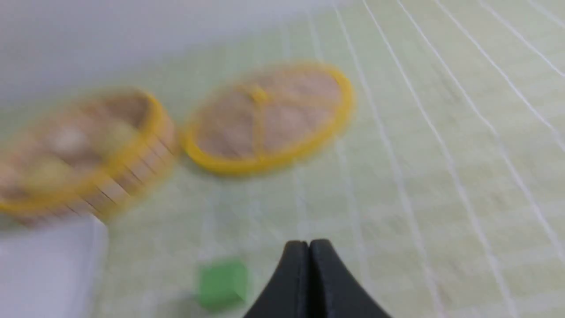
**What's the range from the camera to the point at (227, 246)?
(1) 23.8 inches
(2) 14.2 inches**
(2)

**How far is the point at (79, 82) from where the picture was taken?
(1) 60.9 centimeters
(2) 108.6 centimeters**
(1)

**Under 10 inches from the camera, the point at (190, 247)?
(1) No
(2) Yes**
(1)

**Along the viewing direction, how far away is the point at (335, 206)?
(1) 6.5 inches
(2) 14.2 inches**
(2)

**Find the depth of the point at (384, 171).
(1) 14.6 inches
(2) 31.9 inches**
(1)

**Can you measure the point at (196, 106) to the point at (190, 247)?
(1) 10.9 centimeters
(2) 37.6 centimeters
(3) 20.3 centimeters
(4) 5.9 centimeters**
(3)

